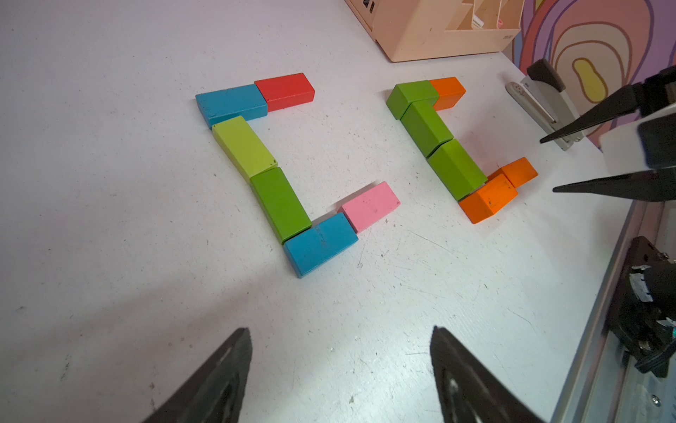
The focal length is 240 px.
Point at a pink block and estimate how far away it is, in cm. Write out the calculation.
Location: (371, 206)
Opposite edges: (361, 194), (378, 220)
Apparent size = sqrt((378 - 361)**2 + (220 - 194)**2) = 31 px
Real size ~ 2.9 cm
Depth = focal length * real size / apparent size = 240 * 2.9 / 31 = 22.5 cm
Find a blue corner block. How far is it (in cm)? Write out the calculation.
Location: (318, 244)
Opposite edges: (290, 261), (349, 224)
Apparent size = sqrt((349 - 290)**2 + (261 - 224)**2) = 70 px
Real size ~ 6.0 cm
Depth = focal length * real size / apparent size = 240 * 6.0 / 70 = 20.6 cm
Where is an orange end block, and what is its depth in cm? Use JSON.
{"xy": [519, 172], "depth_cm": 30.2}
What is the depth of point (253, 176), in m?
0.21
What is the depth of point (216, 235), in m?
0.19
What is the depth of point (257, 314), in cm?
17.8
